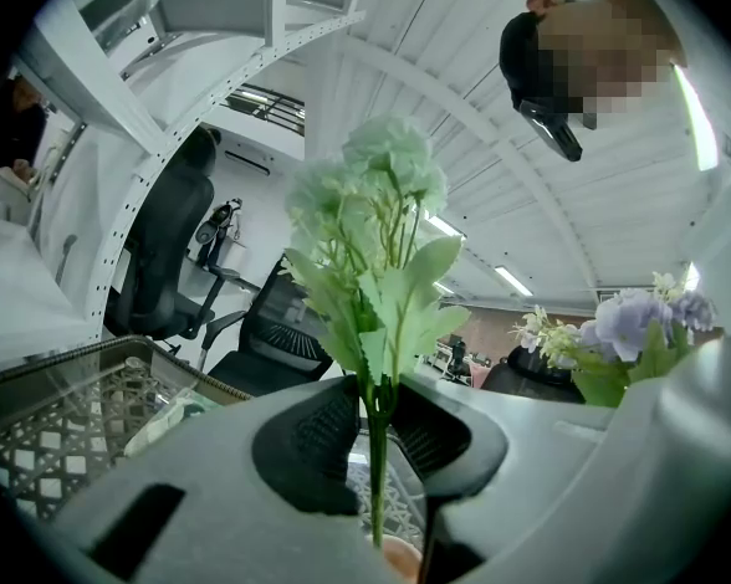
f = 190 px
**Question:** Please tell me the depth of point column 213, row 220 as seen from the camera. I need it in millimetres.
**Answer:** 2442 mm

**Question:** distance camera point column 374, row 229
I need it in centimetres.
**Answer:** 9.3 cm

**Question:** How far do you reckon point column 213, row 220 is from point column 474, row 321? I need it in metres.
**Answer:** 6.185 m

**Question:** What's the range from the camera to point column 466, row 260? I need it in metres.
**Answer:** 3.718 m

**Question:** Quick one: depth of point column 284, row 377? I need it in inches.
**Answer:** 32.1 in

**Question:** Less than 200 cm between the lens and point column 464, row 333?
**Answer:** nope

